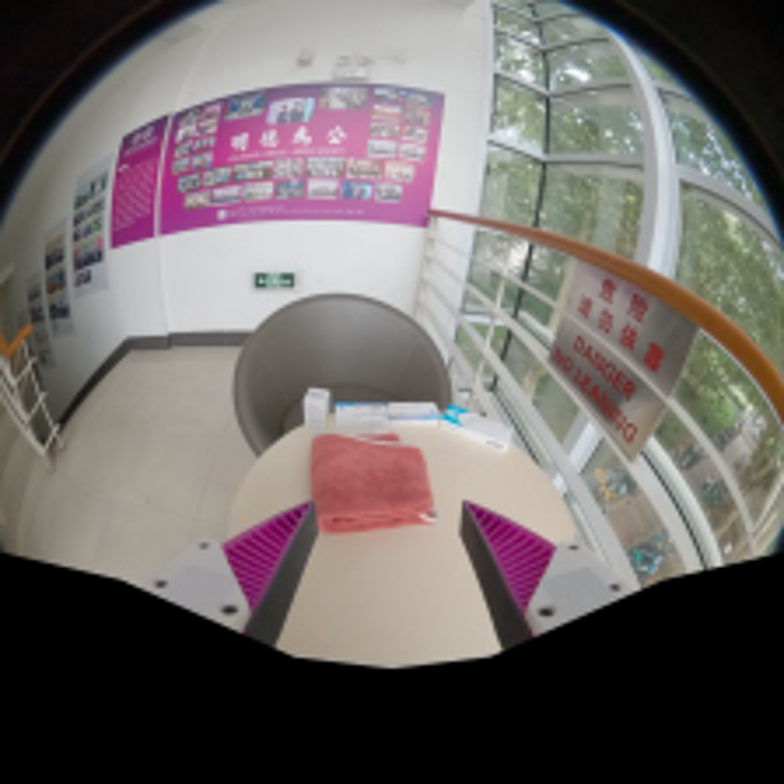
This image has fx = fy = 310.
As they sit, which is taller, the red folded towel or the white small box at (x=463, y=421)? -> It's the red folded towel.
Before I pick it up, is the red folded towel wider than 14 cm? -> Yep
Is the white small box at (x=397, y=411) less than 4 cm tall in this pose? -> Yep
